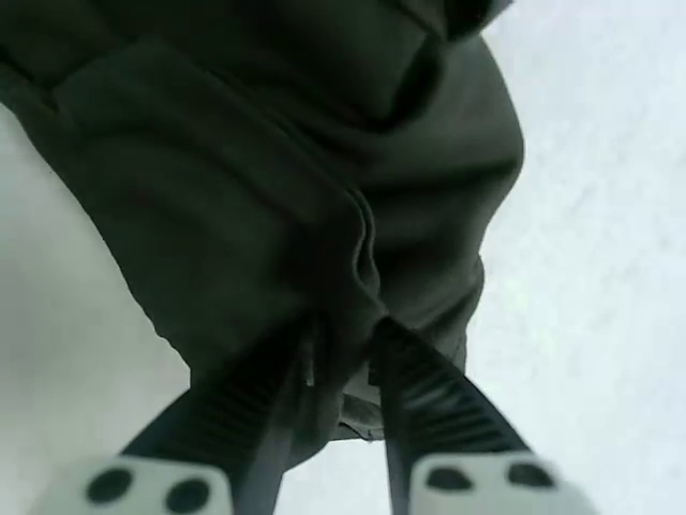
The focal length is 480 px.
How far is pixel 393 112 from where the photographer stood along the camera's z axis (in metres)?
0.143

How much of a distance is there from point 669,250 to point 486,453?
120 millimetres

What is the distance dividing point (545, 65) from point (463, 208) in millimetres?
49

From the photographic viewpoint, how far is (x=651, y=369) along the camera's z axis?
6.79 inches

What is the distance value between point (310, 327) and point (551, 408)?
0.103 meters

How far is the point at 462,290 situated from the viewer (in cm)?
15.8

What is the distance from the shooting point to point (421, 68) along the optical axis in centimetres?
13.9

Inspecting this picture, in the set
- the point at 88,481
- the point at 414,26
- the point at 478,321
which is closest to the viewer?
the point at 88,481

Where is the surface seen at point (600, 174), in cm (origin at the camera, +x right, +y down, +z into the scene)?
(7.8, -2.7, 15.4)

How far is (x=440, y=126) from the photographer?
0.468ft

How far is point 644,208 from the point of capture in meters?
0.157

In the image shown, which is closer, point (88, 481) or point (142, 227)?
point (88, 481)

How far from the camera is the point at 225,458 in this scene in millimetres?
82

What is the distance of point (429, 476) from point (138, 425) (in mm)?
140

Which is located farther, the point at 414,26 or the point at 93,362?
the point at 93,362

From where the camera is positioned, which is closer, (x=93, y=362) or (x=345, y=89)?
(x=345, y=89)

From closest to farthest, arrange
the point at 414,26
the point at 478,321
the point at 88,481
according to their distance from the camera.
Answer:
the point at 88,481, the point at 414,26, the point at 478,321

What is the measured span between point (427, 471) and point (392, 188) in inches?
3.62

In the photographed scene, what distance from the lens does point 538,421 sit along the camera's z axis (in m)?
0.178

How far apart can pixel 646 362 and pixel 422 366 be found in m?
0.109

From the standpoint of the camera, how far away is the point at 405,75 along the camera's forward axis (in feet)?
0.461

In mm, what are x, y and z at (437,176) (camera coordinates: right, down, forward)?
(26, -25, 149)

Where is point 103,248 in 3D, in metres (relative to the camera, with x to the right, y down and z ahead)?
(-0.082, -0.003, 0.158)
